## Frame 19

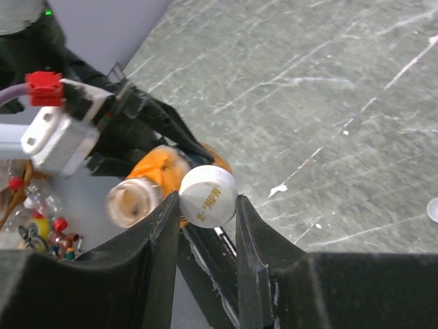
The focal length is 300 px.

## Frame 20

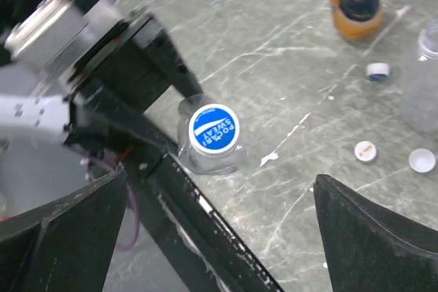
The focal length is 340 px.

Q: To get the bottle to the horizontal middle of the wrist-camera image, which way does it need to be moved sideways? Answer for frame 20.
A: Left.
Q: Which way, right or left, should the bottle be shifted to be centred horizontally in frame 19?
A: Right.
